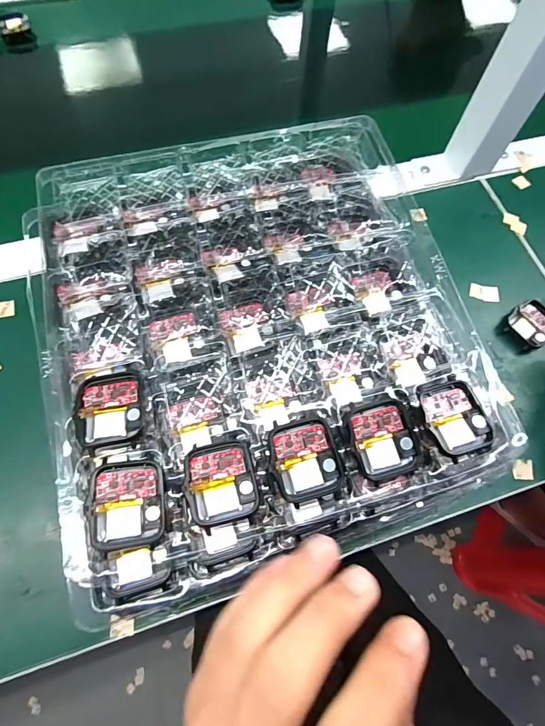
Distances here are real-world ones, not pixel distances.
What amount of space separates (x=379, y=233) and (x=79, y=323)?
0.715ft

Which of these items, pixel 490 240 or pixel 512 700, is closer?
pixel 490 240

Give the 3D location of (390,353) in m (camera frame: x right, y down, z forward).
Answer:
(0.078, -0.006, 0.257)

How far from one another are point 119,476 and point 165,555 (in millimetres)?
50

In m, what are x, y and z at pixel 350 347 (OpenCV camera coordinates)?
(0.051, -0.010, 0.254)

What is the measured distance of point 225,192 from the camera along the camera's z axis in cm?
29.5

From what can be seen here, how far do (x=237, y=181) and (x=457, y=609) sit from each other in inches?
40.97

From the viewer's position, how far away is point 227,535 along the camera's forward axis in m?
0.220

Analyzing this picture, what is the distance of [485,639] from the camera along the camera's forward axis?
88.9cm

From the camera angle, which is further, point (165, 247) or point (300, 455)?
point (165, 247)

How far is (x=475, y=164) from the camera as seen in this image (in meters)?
0.404

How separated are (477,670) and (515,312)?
3.014 ft

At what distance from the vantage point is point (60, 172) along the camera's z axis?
294 mm

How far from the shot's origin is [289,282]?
0.269 m

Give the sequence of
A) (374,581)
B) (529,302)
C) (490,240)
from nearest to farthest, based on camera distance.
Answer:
(374,581), (529,302), (490,240)

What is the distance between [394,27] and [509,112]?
41.64 inches

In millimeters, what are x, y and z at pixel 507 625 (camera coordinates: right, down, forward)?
(545, 609, 905)

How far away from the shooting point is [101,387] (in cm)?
23.1

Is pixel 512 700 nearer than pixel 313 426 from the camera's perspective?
No

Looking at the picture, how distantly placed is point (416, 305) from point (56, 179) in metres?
0.278

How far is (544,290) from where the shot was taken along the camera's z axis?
0.377m

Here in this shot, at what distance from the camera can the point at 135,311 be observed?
0.833 feet

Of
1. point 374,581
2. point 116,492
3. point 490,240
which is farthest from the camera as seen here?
point 490,240
